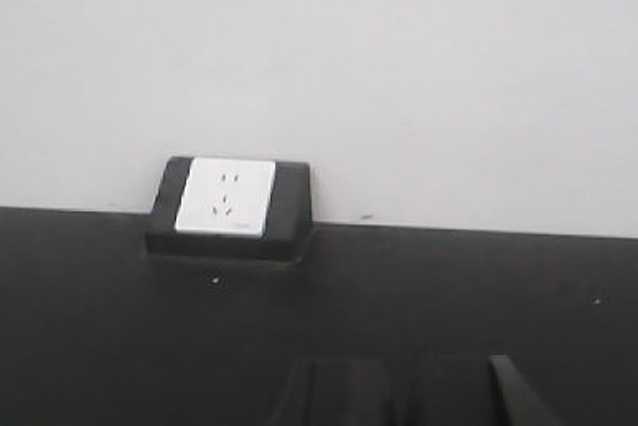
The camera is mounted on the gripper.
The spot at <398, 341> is 0 cm above the table.
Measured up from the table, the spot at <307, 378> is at 32 cm.
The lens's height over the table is 39 cm.
